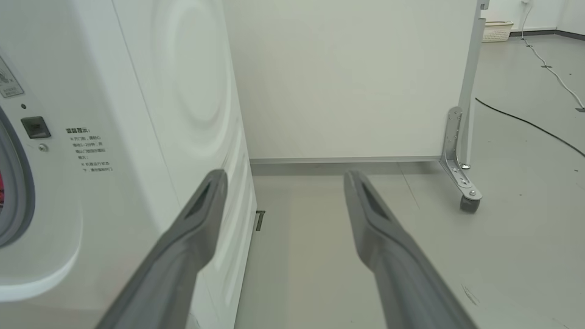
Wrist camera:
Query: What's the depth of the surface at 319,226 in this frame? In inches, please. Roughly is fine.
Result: ~30 in.
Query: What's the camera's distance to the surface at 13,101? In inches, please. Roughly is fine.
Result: ~9 in.
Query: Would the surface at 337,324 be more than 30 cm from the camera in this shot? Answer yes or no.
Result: Yes.
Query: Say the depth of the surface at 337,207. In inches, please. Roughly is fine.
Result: ~33 in.
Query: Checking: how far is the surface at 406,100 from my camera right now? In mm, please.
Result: ~806 mm.
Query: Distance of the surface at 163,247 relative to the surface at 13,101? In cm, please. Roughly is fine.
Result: ~29 cm.
